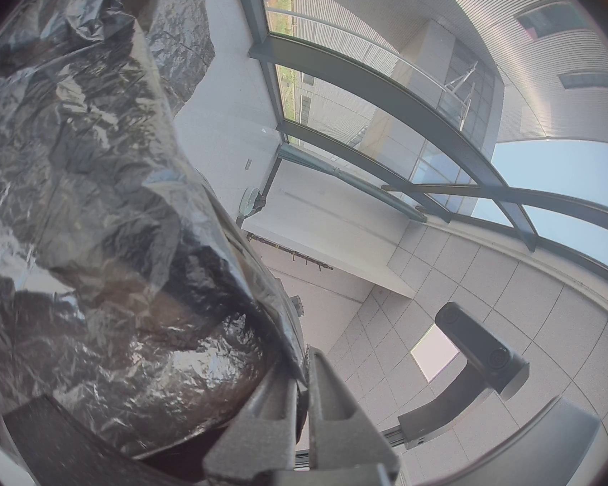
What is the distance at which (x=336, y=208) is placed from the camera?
3589 millimetres

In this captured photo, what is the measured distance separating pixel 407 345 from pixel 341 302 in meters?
2.000

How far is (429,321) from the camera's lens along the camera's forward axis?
8.132 ft

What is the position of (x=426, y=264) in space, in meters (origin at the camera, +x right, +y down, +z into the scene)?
(2.275, 0.371, 3.084)

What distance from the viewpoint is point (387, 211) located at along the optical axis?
3831mm

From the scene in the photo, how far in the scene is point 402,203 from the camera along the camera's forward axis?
3.496m

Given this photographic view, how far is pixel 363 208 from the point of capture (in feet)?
12.248

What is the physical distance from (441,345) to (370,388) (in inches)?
66.85

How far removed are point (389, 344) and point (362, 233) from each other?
2298 millimetres

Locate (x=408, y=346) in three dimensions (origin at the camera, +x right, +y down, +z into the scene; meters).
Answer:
(1.779, 1.726, 2.616)

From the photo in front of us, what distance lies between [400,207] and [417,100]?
297.7 cm

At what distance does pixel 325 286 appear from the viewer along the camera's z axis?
167.42 inches

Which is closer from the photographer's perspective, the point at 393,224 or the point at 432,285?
the point at 432,285

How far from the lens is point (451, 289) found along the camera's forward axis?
7.683ft

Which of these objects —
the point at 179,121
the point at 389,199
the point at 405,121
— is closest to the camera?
the point at 179,121

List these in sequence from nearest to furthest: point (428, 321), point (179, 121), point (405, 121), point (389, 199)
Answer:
point (179, 121) → point (405, 121) → point (428, 321) → point (389, 199)

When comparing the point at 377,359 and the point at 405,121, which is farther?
the point at 377,359

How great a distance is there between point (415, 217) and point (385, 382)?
328.6 cm

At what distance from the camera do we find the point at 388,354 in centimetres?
291.8

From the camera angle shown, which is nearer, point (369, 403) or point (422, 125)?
point (422, 125)

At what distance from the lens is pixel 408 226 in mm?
3976

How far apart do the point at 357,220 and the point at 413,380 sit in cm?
306.9

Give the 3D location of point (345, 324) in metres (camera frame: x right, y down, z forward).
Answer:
(1.109, 2.152, 4.613)
